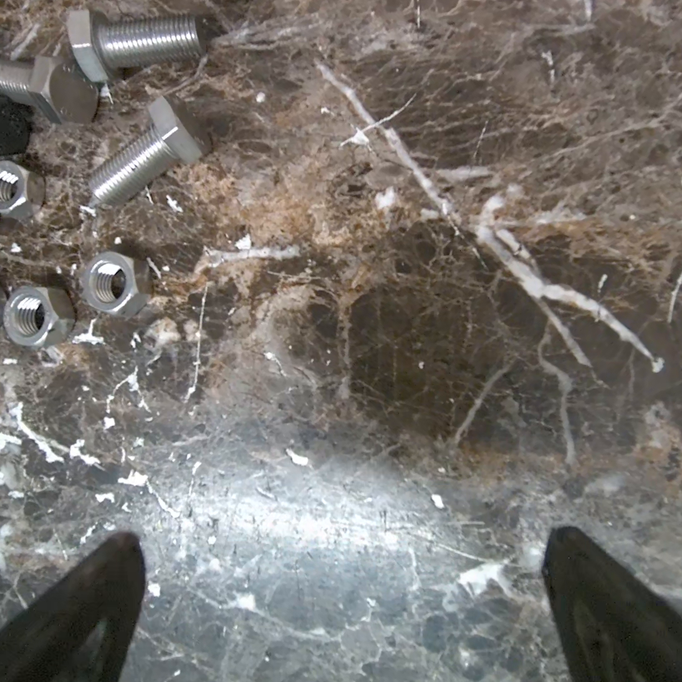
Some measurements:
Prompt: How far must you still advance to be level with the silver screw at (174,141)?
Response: Roughly 11 cm ahead of the tips.

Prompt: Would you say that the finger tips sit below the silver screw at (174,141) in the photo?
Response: Yes.

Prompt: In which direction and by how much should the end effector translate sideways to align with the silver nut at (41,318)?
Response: Looks like 14 cm left.

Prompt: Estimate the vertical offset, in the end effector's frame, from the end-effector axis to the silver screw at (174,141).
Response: A correction of 7 cm up.

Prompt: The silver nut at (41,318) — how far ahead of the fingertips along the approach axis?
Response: I'd say 10 cm.

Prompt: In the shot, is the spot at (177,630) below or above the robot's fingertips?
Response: In the shot, the spot at (177,630) is below the robot's fingertips.

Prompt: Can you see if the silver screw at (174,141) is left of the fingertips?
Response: Yes.

